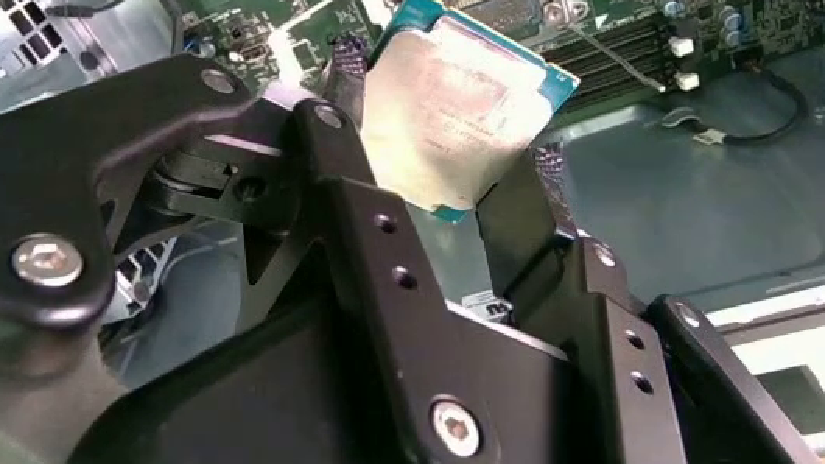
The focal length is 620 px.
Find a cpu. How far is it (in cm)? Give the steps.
Pixel: (459, 103)
Opposite edges: (368, 68), (517, 153)
Size in the image = sqrt((517 - 368)**2 + (153 - 68)**2) = 172 px
Real size ~ 4.2 cm
Distance = focal length * real size / size in the image = 620 * 4.2 / 172 = 15.1 cm
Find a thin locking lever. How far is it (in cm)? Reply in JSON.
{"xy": [624, 63], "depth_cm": 31.4}
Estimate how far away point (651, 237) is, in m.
0.259
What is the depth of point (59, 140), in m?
0.076
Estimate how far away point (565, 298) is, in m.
0.110
